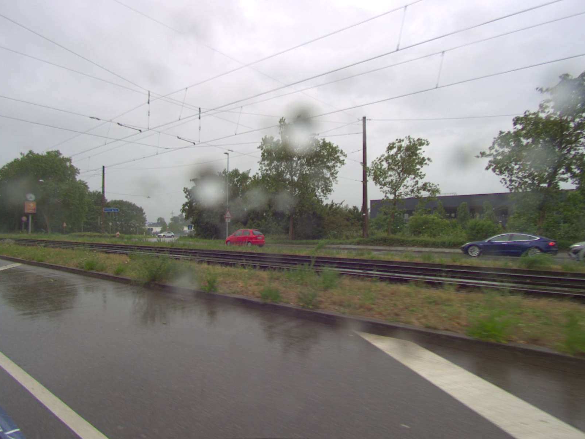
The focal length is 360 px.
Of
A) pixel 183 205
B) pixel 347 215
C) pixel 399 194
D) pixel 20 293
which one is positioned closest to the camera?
pixel 20 293

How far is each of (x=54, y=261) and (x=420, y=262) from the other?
1380cm

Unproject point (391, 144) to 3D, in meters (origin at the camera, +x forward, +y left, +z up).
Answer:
(29.88, -7.98, 5.88)

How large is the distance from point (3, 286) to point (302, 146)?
30.2m

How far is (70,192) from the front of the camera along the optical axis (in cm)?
7696

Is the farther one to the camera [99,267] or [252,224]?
[252,224]

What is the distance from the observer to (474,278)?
37.4 feet

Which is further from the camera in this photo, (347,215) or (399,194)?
(347,215)

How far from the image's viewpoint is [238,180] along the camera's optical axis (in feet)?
199

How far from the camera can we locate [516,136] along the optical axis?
27555mm

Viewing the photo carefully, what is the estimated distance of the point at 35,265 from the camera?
42.8 ft

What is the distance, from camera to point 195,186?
65619mm

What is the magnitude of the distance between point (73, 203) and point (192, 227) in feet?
97.7

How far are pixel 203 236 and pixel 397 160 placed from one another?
38760mm

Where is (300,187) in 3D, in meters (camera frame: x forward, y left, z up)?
(36.95, -0.80, 3.18)

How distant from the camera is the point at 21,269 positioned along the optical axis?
13499 millimetres

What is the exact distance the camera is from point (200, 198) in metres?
59.2

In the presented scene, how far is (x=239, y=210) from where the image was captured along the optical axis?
173 feet

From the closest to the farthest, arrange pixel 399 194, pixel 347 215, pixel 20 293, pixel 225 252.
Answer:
pixel 20 293, pixel 225 252, pixel 399 194, pixel 347 215

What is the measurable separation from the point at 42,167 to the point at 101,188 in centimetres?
2622

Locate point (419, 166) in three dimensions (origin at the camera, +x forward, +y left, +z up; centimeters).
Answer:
(3171, -1075, 437)

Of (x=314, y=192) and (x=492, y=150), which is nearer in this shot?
(x=492, y=150)

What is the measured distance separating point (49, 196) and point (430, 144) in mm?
77121
